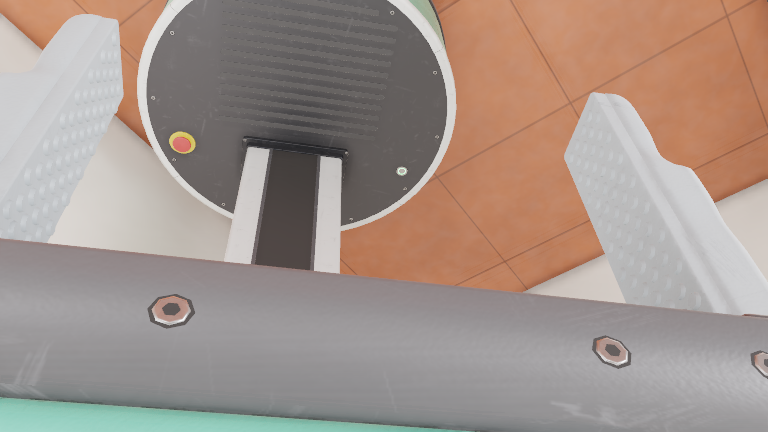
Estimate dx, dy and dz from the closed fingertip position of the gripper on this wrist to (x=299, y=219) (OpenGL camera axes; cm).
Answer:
(-13.4, -3.6, -94.0)

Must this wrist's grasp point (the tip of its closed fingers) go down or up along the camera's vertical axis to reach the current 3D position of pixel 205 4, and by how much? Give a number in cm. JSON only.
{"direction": "up", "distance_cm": 31.2}

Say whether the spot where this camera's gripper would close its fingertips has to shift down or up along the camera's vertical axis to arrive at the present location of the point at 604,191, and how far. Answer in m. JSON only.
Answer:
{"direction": "down", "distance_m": 0.024}

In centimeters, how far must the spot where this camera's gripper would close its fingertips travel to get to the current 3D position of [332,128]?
108.7

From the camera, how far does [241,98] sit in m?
1.19

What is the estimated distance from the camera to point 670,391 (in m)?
0.08

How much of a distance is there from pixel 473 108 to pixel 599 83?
28.6 cm

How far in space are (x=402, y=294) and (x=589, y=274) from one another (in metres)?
1.85

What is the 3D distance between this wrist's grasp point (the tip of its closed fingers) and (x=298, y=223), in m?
0.94

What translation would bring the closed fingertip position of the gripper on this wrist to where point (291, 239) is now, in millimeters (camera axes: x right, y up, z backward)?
(-141, -67, -899)

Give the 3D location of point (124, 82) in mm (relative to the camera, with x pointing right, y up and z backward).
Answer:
(-567, 292, -1460)

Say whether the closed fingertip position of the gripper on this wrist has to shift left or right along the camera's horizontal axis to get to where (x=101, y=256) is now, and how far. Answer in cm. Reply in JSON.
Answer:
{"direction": "left", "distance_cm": 2.6}

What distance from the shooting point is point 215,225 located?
5.396 ft

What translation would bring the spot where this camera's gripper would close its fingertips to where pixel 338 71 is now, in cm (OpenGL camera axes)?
(-7.4, 22.2, -100.2)

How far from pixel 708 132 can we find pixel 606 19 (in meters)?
0.42

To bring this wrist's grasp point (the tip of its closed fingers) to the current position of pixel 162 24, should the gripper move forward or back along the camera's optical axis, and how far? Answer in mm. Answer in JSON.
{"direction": "forward", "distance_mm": 936}

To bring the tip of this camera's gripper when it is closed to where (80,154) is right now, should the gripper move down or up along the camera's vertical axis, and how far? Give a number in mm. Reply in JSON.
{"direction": "down", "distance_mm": 18}

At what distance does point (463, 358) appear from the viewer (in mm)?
74

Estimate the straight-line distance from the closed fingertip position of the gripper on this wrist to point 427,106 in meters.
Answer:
1.07

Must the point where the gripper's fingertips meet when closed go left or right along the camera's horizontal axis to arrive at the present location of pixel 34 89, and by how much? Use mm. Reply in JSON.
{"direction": "left", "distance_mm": 57}
